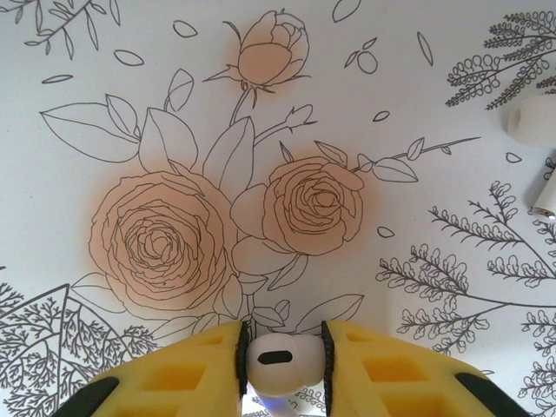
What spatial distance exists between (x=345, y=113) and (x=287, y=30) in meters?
0.03

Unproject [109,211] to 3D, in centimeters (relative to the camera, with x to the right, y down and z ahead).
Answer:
(-4.5, 0.1, 8.9)

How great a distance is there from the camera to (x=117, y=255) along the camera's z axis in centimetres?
9.1

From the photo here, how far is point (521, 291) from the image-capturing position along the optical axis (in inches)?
3.62

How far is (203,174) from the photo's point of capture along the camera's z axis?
0.287 ft

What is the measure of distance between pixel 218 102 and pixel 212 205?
0.03 m

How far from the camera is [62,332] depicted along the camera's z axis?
3.71 inches

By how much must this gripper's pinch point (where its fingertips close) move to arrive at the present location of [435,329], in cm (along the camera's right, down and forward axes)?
(4.2, -0.2, 0.0)

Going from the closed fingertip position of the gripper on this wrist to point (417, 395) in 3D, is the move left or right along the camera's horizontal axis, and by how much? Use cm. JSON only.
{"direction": "right", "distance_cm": 2.2}

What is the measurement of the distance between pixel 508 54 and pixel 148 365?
0.359ft

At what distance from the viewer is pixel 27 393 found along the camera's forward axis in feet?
0.32

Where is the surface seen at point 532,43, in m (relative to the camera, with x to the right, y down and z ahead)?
(0.062, -0.041, 0.083)

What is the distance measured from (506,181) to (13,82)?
128 mm

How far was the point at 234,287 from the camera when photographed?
0.302 feet

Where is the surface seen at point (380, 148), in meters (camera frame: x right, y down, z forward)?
(0.025, -0.015, 0.086)

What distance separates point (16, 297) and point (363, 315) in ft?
0.32

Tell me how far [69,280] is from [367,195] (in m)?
0.08

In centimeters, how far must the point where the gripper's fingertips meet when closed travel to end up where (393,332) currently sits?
3.0

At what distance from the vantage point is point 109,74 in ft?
0.28

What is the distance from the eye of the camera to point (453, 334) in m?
0.09

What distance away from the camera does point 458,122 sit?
8.6 cm
